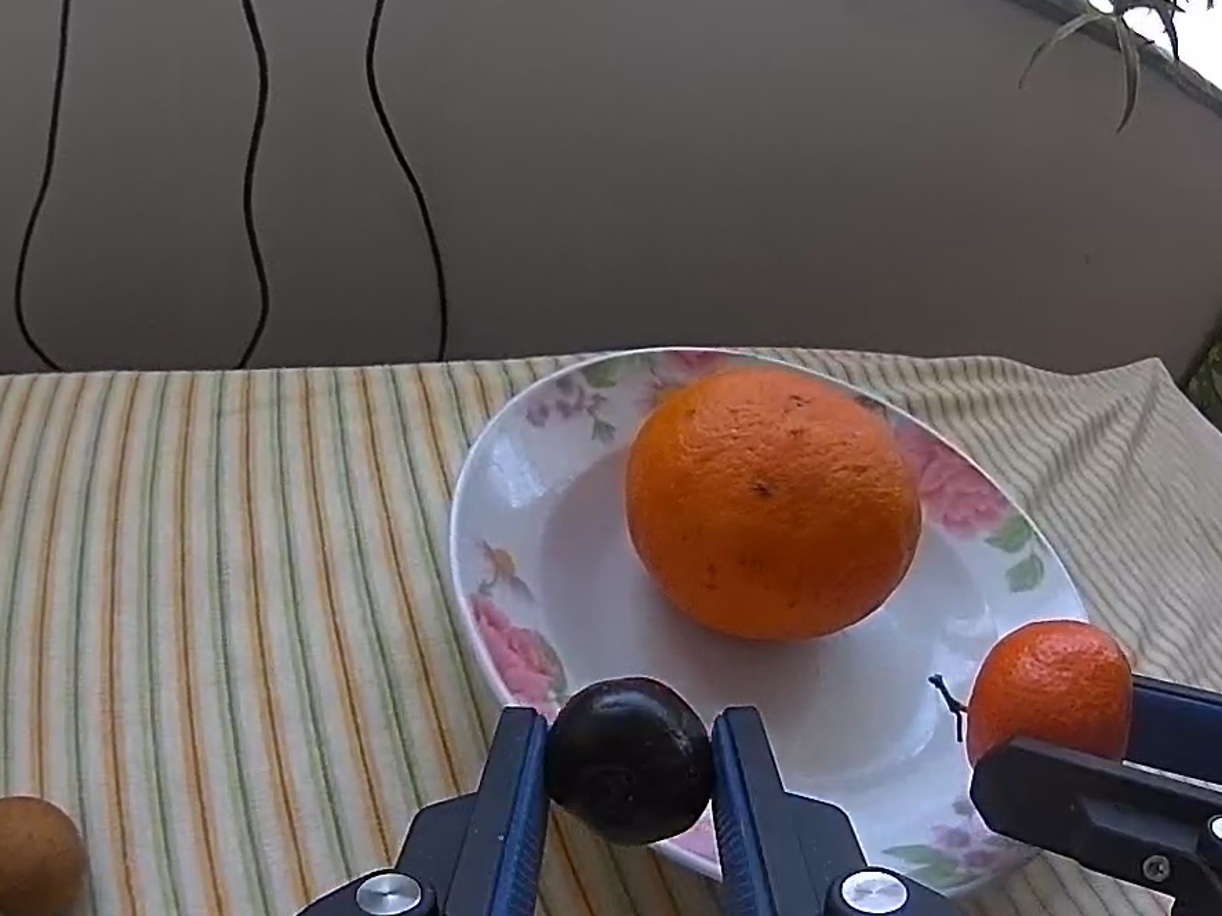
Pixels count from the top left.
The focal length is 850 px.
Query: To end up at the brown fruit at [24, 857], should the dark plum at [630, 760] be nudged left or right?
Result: Left.
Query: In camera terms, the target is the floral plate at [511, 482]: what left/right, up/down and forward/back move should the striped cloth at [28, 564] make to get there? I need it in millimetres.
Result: Right 124mm, up 21mm, forward 31mm.
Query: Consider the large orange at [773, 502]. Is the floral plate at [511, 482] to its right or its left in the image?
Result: Left.
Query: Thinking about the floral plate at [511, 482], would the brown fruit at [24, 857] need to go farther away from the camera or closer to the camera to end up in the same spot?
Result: Farther.
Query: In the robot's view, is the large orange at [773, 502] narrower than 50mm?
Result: No.
